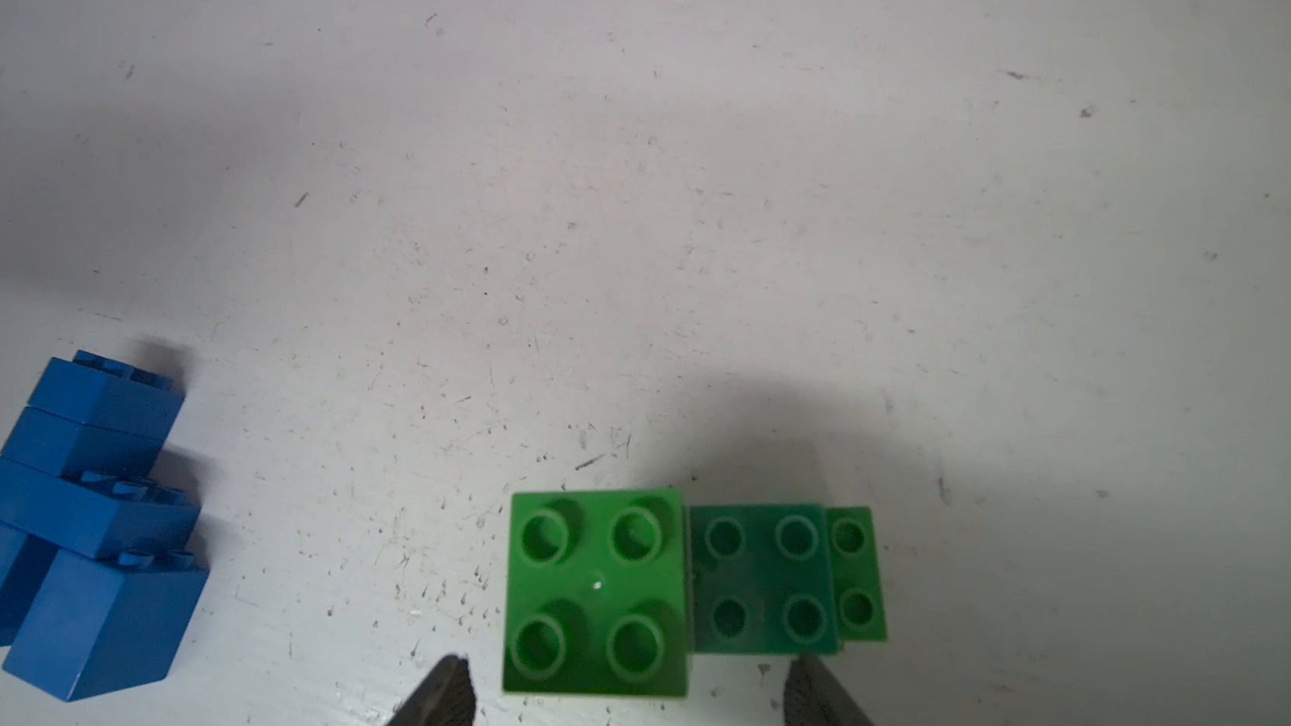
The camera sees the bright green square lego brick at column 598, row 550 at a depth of 90 millimeters.
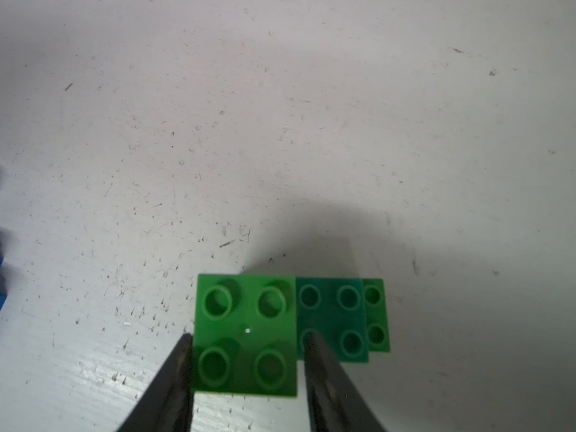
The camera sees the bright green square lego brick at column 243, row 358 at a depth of 80 millimeters.
